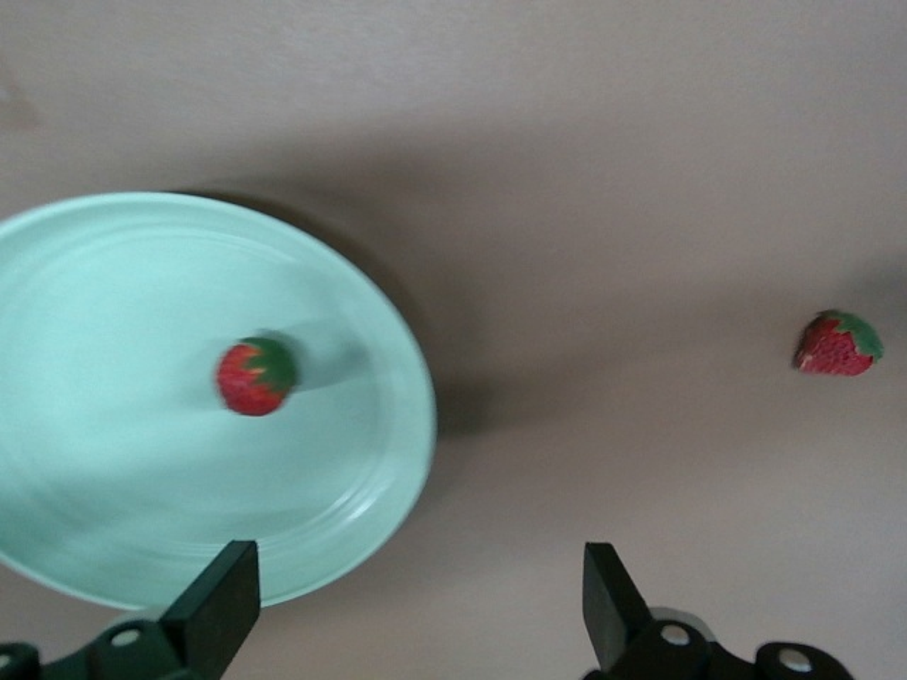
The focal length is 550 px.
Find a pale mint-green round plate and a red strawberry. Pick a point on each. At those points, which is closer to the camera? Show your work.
Pale mint-green round plate: at (131, 475), depth ≈ 25.0 cm
Red strawberry: at (257, 371), depth ≈ 21.5 cm
Comparison: 21.5 < 25.0
Closer: red strawberry
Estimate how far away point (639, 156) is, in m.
0.234
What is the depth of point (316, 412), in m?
0.252
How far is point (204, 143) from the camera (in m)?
0.205
